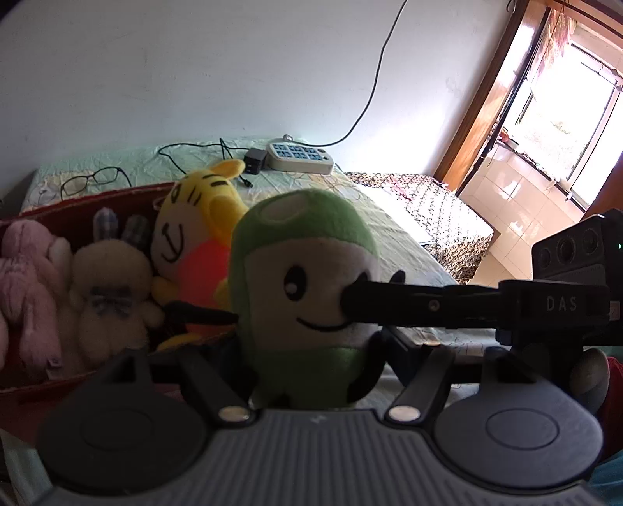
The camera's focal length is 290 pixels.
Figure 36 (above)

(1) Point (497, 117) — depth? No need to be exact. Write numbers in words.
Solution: One thousand three hundred sixteen millimetres.
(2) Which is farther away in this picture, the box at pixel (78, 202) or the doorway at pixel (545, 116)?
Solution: The doorway.
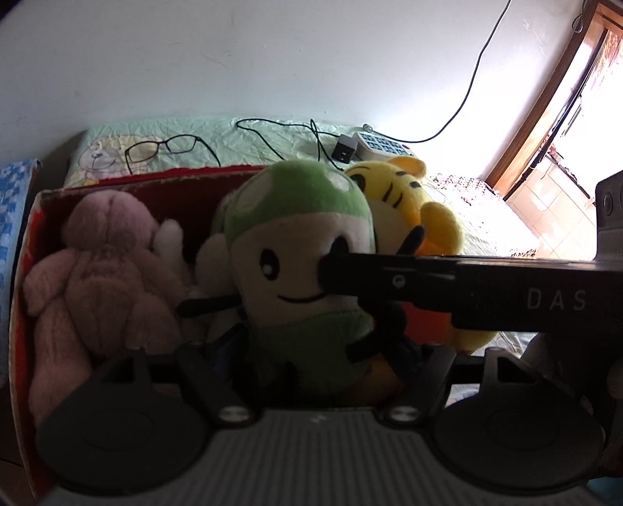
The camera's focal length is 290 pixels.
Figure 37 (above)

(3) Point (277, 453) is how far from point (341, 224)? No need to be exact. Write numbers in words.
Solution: Ninety-eight millimetres.
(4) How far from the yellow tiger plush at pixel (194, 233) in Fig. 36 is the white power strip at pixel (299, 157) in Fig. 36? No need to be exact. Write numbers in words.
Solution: Four hundred ninety-eight millimetres.
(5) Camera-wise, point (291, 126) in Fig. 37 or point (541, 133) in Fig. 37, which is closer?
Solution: Point (291, 126) in Fig. 37.
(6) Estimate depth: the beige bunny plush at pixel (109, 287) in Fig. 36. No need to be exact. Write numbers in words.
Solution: One hundred ninety-seven millimetres.
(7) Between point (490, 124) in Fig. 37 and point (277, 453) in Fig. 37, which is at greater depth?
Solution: Point (490, 124) in Fig. 37.
